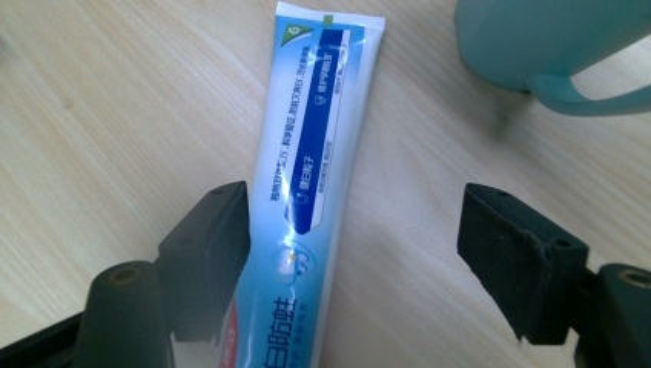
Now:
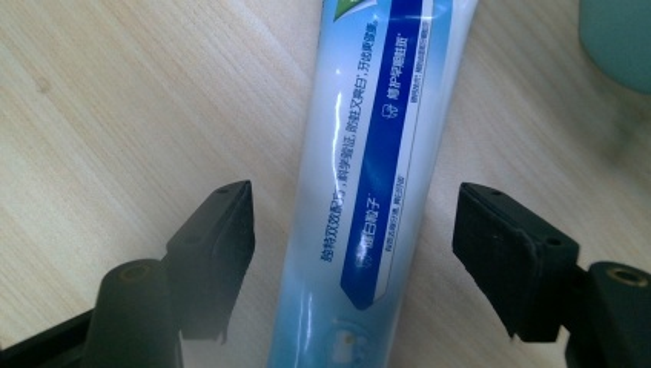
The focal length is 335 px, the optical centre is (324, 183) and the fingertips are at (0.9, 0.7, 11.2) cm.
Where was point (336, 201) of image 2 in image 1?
[281, 159]
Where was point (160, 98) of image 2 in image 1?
[155, 108]
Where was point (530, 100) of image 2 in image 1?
[431, 98]
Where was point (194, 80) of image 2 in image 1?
[181, 94]
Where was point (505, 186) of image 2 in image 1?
[419, 159]
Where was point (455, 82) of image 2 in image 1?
[369, 82]
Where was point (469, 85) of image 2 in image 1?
[384, 89]
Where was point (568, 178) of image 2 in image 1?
[467, 152]
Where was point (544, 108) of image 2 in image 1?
[442, 103]
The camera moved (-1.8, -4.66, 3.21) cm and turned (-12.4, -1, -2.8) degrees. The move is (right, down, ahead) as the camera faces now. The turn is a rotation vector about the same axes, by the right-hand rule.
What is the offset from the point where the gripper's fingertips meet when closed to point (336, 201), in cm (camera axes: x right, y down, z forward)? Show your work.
In image 1: (281, 159)
Lens distortion: small
With the camera's turn undone = (281, 159) rotated by (12.4, 1, 2.8) degrees = (288, 82)
Shift in y = 82 - 201 = -119 px
Pixels from centre = 82 - 183 = -101 px
Depth = (focal length * move down - pixels from centre * move ahead) / shift = (335 * (-4.66) - (-101) * 3.21) / (-119) = (-1561.1 - (-324.21)) / (-119) = -1236.89 / (-119) = 10.4 cm
Right of the camera = (x - centre x) * depth / focal length = (336 - 324) * 10.4 / 335 = 0.4 cm
Down from the camera = (y - centre y) * depth / focal length = (201 - 183) * 10.4 / 335 = 0.6 cm
From the fingertips = (right, down, depth) - fingertips = (0.4, 0.6, 10.4) - (0.9, 0.7, 11.2) = (-0.5, -0.1, -0.8) cm
Between the fingers? yes
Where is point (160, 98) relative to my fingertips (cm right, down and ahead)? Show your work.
In image 1: (155, 108)
Lens distortion: small
With the camera's turn undone = (155, 108) rotated by (12.4, 1, 2.8) degrees = (155, 19)
Shift in y = 19 - 98 = -79 px
Pixels from centre = 19 - 183 = -164 px
Depth = (focal length * move down - pixels from centre * move ahead) / shift = (335 * (-4.66) - (-164) * 3.21) / (-79) = (-1561.1 - (-526.44)) / (-79) = -1034.66 / (-79) = 13.1 cm
Right of the camera = (x - centre x) * depth / focal length = (160 - 324) * 13.1 / 335 = -6.4 cm
Down from the camera = (y - centre y) * depth / focal length = (98 - 183) * 13.1 / 335 = -3.3 cm
From the fingertips = (right, down, depth) - fingertips = (-6.4, -3.3, 13.1) - (0.9, 0.7, 11.2) = (-7.3, -4.0, 1.9) cm
Between the fingers? no
